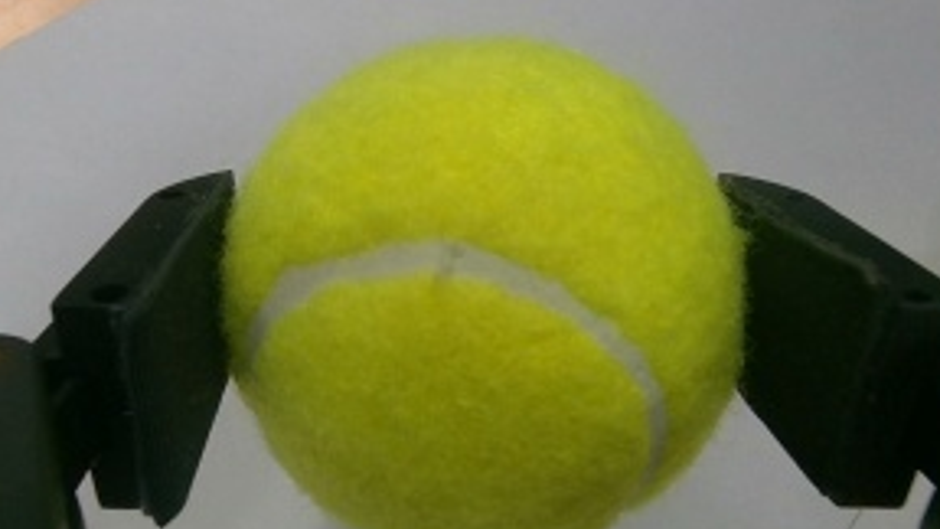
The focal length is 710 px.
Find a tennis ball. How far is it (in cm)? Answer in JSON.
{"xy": [487, 256], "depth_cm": 7.5}
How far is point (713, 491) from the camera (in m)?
0.185
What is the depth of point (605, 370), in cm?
7.7
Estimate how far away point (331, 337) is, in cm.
8.2
